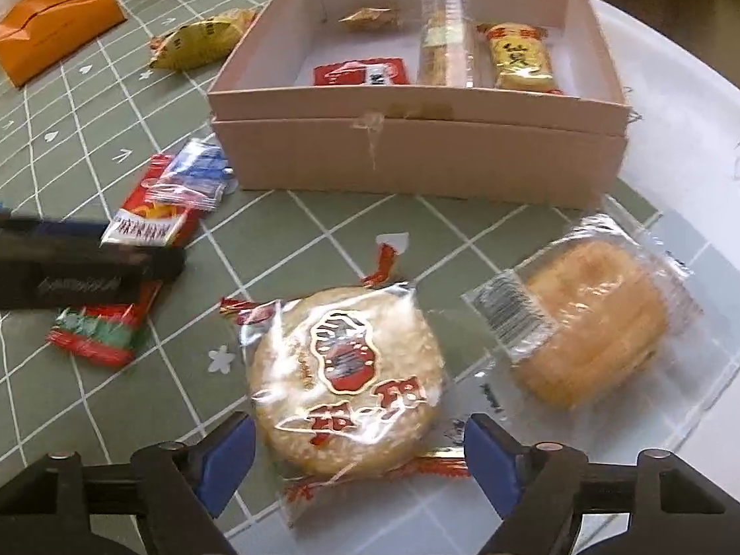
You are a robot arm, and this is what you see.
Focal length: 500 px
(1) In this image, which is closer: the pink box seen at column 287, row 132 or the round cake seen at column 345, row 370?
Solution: The round cake
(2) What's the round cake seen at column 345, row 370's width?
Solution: ~7.4 centimetres
